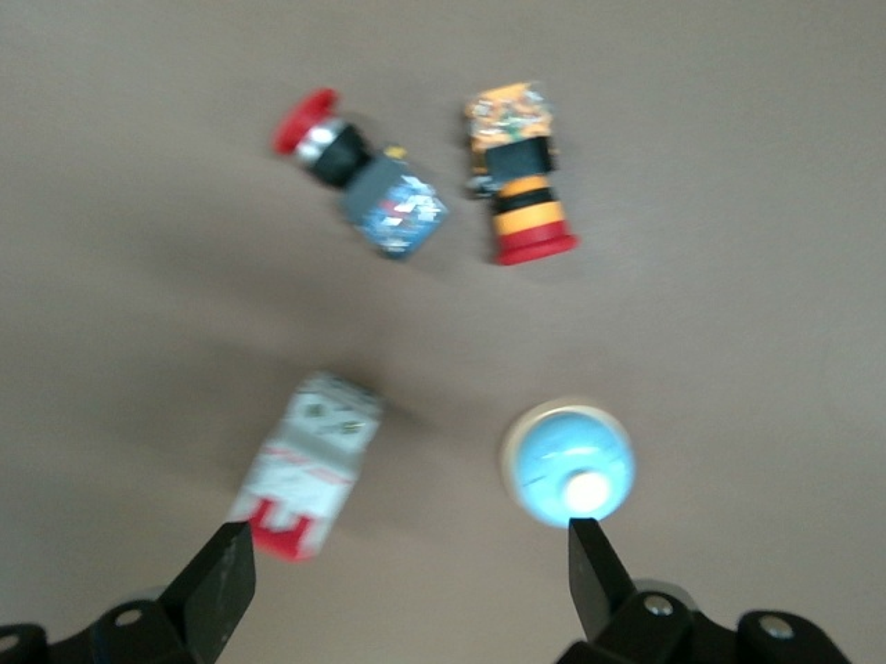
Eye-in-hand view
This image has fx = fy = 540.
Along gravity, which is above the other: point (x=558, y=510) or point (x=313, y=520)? Point (x=313, y=520) is higher.
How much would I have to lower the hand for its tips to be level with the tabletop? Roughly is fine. The drop is 12 centimeters.
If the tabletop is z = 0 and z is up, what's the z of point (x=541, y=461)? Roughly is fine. It's 3 centimeters up.
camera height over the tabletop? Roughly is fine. The camera is at 27 centimeters.
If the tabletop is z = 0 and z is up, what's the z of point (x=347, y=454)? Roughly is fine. Its height is 5 centimeters.
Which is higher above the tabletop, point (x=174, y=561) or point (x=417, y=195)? It's point (x=417, y=195).
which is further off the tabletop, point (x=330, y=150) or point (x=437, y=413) It's point (x=330, y=150).
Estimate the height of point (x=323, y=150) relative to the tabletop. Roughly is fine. It's 3 centimeters up.
